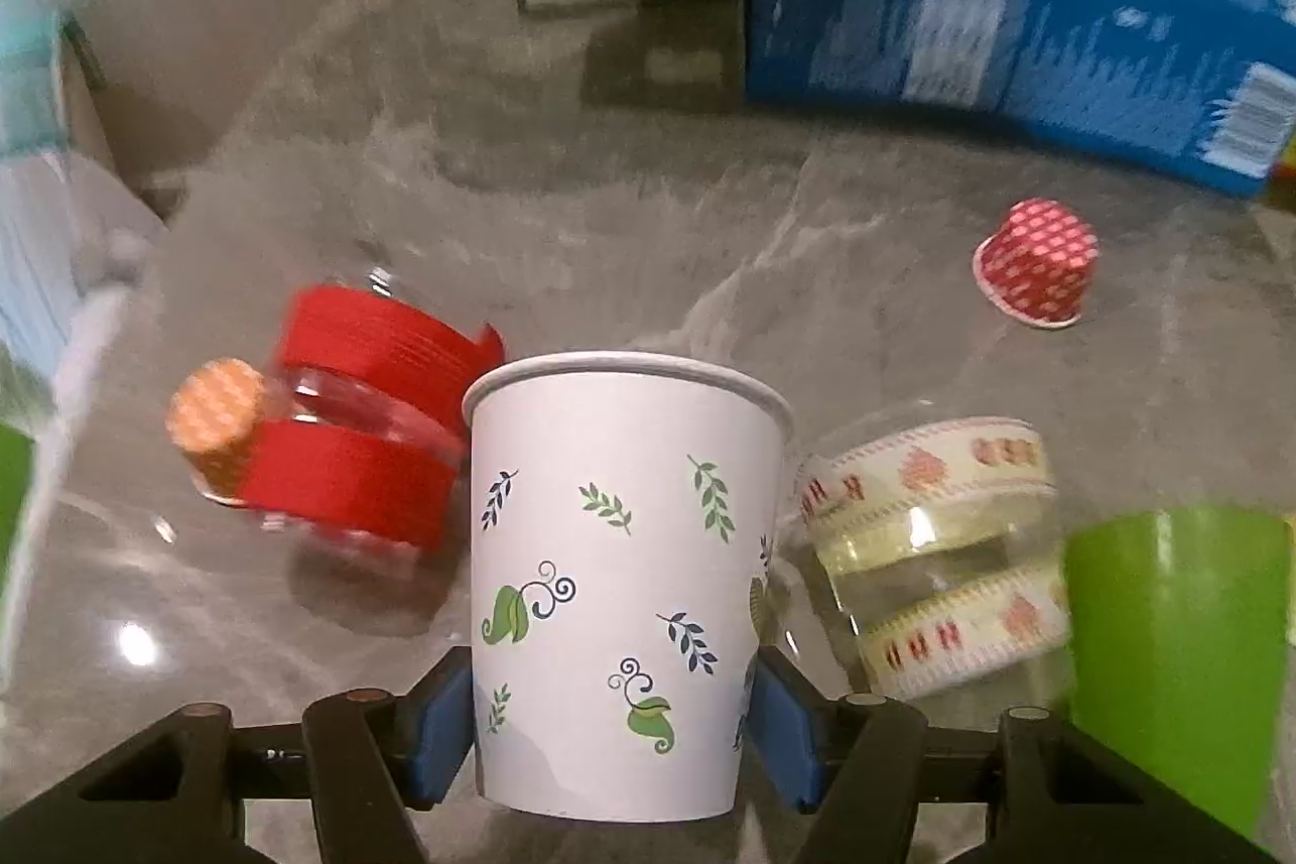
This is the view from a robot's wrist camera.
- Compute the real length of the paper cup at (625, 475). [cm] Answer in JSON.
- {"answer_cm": 7.5}
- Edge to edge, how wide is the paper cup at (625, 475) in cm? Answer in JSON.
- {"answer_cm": 5.0}
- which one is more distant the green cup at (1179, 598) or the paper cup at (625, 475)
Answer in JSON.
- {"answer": "green cup"}
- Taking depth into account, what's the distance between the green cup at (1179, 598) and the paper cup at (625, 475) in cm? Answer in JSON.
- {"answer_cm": 14.0}
